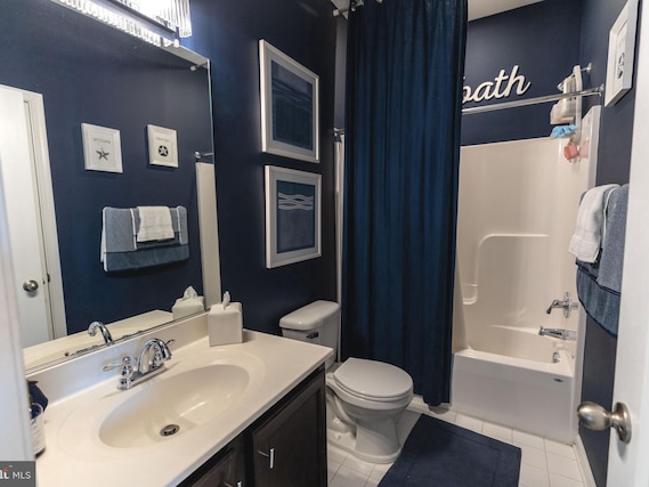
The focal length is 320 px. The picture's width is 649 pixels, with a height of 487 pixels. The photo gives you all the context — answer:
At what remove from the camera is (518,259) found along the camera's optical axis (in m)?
2.56

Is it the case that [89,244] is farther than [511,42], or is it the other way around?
[511,42]

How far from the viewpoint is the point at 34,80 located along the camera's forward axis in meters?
0.87

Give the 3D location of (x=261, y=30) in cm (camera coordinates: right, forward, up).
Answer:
(-32, 163, 108)

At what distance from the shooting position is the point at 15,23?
0.84 metres

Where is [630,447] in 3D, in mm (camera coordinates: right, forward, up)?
(484, 515, -324)

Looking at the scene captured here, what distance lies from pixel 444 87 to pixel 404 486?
213cm

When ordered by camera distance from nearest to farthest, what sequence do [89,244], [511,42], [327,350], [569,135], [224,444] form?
[224,444] < [89,244] < [327,350] < [569,135] < [511,42]

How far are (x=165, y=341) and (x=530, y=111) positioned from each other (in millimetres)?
2886

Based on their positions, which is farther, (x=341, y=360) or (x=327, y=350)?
(x=341, y=360)

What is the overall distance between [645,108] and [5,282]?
88cm

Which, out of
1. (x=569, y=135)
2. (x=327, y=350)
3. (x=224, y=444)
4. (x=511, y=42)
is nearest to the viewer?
(x=224, y=444)

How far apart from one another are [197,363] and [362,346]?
4.33 ft

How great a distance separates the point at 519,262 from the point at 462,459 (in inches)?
59.9

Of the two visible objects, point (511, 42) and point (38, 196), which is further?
point (511, 42)

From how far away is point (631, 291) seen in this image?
54cm

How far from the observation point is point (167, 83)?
122cm

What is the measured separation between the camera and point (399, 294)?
6.83 ft

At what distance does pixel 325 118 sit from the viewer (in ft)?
7.29

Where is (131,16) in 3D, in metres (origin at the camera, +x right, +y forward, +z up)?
(-0.66, 1.10, 0.78)

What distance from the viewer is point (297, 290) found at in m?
2.02

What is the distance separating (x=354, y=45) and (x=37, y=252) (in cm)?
204

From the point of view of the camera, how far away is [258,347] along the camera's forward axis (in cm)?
130
